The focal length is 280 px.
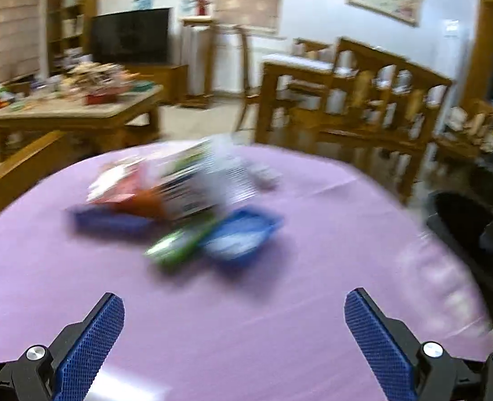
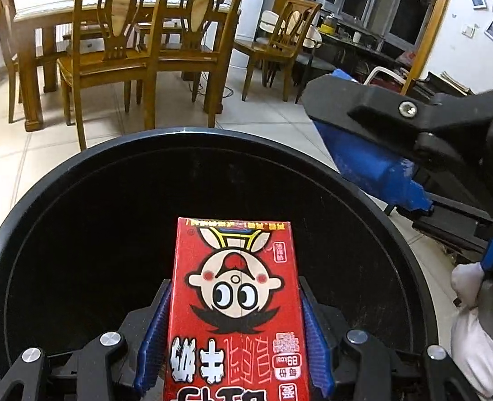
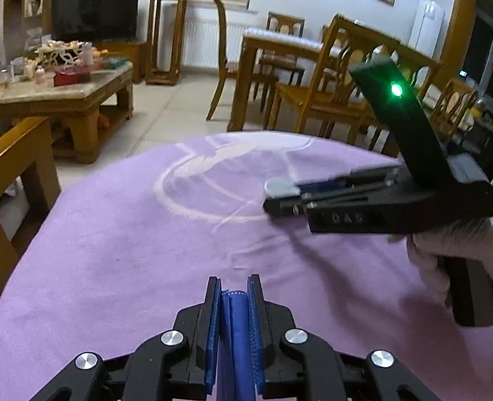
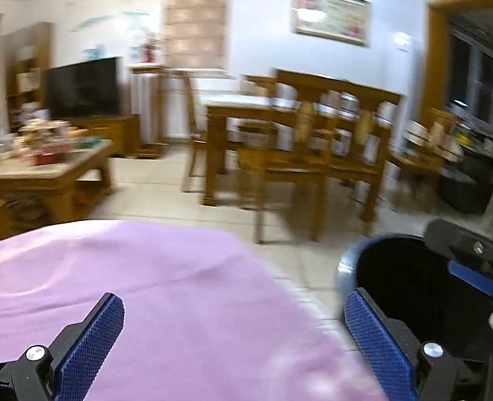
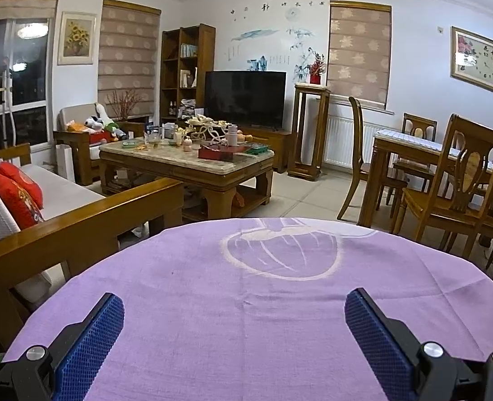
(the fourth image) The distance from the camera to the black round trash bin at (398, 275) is 0.41m.
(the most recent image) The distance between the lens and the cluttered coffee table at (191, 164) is 1.79m.
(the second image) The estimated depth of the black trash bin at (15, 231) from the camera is 0.12m.
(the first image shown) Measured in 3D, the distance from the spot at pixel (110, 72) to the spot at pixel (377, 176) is 2.37m.
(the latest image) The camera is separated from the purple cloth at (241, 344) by 0.22m.
